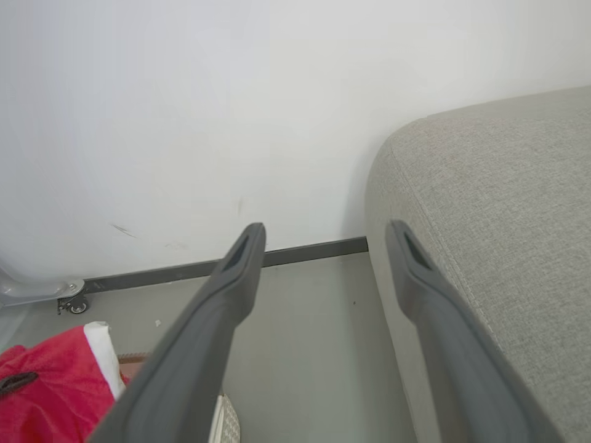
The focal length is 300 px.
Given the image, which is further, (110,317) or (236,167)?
(110,317)

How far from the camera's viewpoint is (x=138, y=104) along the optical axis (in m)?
0.453

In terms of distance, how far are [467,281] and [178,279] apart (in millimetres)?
655

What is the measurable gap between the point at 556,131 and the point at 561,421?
0.254 meters

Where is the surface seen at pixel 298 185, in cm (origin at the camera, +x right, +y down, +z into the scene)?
(0.7, -6.6, 55.3)

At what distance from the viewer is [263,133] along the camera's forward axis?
483 mm

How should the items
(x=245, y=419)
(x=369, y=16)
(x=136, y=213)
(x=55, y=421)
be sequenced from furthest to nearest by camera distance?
(x=136, y=213) → (x=245, y=419) → (x=369, y=16) → (x=55, y=421)

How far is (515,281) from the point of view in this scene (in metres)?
0.187

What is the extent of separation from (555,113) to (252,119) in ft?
1.243

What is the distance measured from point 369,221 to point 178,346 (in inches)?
15.37

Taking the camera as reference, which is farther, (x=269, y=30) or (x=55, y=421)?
(x=269, y=30)

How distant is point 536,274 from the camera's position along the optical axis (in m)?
0.182

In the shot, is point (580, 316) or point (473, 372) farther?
point (580, 316)

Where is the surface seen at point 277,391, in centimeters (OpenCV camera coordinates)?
(-2.8, 27.7, 49.7)

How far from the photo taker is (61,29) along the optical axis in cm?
38.7

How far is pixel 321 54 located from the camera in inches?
15.83

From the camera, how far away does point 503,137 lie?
0.286 meters

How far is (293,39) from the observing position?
391 mm

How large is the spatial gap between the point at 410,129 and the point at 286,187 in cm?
24.7

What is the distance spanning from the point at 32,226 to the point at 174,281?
29.7 centimetres

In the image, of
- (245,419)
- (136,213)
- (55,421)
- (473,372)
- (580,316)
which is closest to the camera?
(473,372)

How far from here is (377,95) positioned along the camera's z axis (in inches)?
17.28

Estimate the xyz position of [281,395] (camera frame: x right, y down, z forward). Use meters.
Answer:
(-0.021, 0.280, 0.490)
